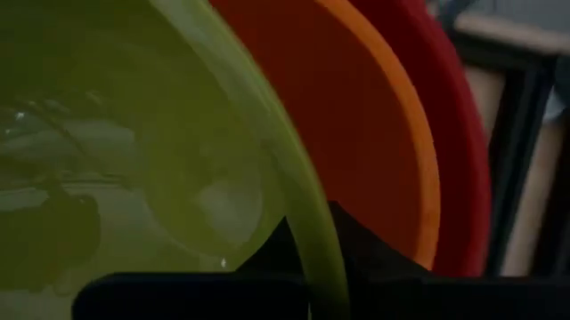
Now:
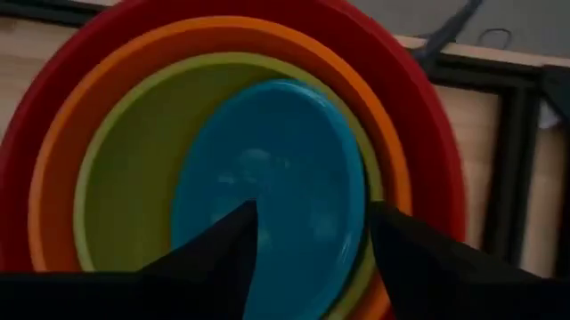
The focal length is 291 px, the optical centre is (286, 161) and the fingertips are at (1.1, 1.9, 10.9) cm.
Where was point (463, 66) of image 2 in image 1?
[472, 41]
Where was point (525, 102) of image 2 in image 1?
[532, 90]
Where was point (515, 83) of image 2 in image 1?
[524, 66]
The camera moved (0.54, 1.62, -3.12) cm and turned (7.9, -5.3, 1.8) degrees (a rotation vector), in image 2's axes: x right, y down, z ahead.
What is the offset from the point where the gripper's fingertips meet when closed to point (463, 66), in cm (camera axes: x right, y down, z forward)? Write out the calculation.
Same point in image 1: (472, 41)
Lens distortion: small
Without the rotation = (472, 41) rotated by (-7.9, 5.3, -1.8) degrees = (499, 73)
Disparity in x = 499 - 463 = 36 px
Pixels from centre = 499 - 286 = 213 px
Depth = (focal length * move right - pixels from centre * move ahead) / disparity = (291 * 0.54 - 213 * (-3.12)) / 36 = (157.14 - (-664.56)) / 36 = 821.7 / 36 = 22.8 cm
Right of the camera ~ 14.0 cm
Down from the camera ~ -7.6 cm
Offset = (right, down, depth) - fingertips = (14.0, -7.6, 22.8) - (1.1, 1.9, 10.9) = (12.9, -9.5, 11.9) cm
Between the fingers? no
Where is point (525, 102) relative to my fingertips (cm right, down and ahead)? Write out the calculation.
Same point in image 1: (532, 90)
Lens distortion: small
Without the rotation = (532, 90) rotated by (-7.9, 5.3, -1.8) degrees = (572, 119)
Disparity in x = 572 - 525 = 47 px
Pixels from centre = 572 - 286 = 286 px
Depth = (focal length * move right - pixels from centre * move ahead) / disparity = (291 * 0.54 - 286 * (-3.12)) / 47 = (157.14 - (-892.32)) / 47 = 1049.46 / 47 = 22.3 cm
Right of the camera ~ 18.5 cm
Down from the camera ~ -4.6 cm
Offset = (right, down, depth) - fingertips = (18.5, -4.6, 22.3) - (1.1, 1.9, 10.9) = (17.4, -6.5, 11.4) cm
Between the fingers? no
